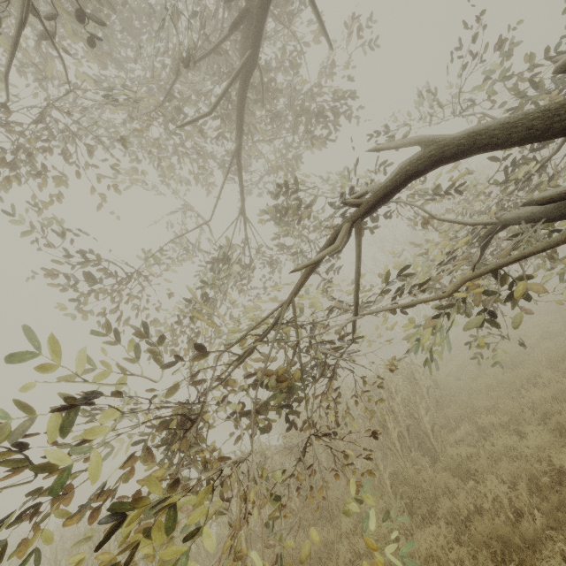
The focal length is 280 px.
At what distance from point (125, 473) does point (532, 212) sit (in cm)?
449

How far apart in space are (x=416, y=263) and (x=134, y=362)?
3.65 metres

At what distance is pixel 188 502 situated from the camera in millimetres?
2248

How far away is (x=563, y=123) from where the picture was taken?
1.68 m

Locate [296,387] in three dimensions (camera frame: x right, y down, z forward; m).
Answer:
(0.17, 1.29, 3.48)

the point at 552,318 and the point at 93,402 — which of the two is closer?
the point at 93,402

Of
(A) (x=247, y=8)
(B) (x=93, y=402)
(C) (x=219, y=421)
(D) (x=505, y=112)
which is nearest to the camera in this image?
(B) (x=93, y=402)

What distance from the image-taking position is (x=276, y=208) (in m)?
6.17

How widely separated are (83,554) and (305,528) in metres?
5.15

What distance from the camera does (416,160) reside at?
227 cm

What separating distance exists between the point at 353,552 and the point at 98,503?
32.3 m

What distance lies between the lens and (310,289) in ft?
110

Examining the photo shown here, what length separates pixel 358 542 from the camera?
4.61 meters

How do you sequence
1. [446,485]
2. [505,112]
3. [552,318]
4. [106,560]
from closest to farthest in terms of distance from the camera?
[106,560] → [505,112] → [446,485] → [552,318]

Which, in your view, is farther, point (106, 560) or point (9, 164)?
point (9, 164)

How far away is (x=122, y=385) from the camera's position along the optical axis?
2.13m

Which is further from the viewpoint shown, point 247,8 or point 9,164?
point 247,8

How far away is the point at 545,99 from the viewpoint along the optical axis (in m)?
4.10

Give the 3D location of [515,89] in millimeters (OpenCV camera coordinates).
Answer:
(3672, -3057, 4477)

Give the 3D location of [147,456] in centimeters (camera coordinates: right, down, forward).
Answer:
(-119, 152, 247)

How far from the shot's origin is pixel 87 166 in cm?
367

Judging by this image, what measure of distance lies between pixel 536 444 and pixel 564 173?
5091 millimetres
